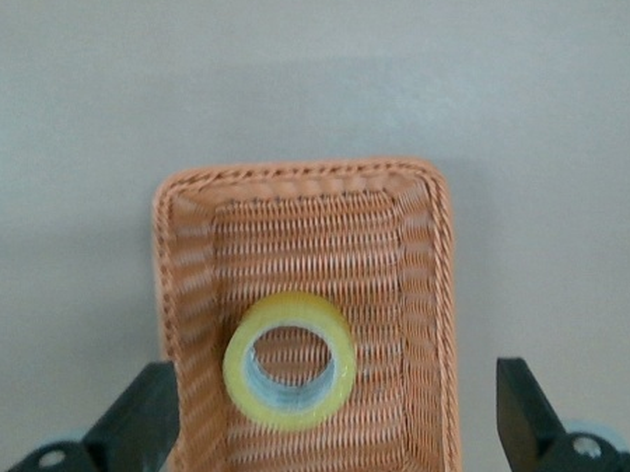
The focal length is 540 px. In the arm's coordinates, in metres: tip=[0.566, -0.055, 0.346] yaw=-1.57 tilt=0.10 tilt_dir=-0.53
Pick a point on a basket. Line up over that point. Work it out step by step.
Basket: at (352, 233)
Spot straight below the gripper: (339, 225)
Error right in the picture ≈ 0.012 m
Error up in the picture ≈ -0.007 m
Picture right, in the arm's axes = (cos(yaw), sin(yaw)) = (cos(-1.57), sin(-1.57)) = (0.001, -1.000)
Picture up, in the arm's axes = (-sin(yaw), cos(yaw)) = (1.000, 0.001)
Move = error right × picture right + error up × picture up = 0.012 × (0.001, -1.000) + (-0.007) × (1.000, 0.001) = (-0.007, -0.012) m
New position = tip + move = (0.566, -0.055) + (-0.007, -0.012) = (0.559, -0.067) m
Distance to move = √((-0.007)² + (-0.012)²) = 0.014 m
Lined up to begin with (within 0.02 m)? 0.014 < 0.02, so yes
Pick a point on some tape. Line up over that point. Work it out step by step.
Tape: at (280, 406)
Spot straight below the gripper: (339, 225)
Error right in the picture ≈ -0.052 m
Error up in the picture ≈ -0.152 m
Picture right, in the arm's axes = (cos(yaw), sin(yaw)) = (cos(-1.57), sin(-1.57)) = (0.001, -1.000)
Picture up, in the arm's axes = (-sin(yaw), cos(yaw)) = (1.000, 0.001)
Move = error right × picture right + error up × picture up = -0.052 × (0.001, -1.000) + (-0.152) × (1.000, 0.001) = (-0.152, 0.052) m
New position = tip + move = (0.566, -0.055) + (-0.152, 0.052) = (0.414, -0.003) m
Distance to move = √((-0.152)² + 0.052²) = 0.161 m
Lined up to begin with (within 0.02 m)? 0.161 ≥ 0.02, so no
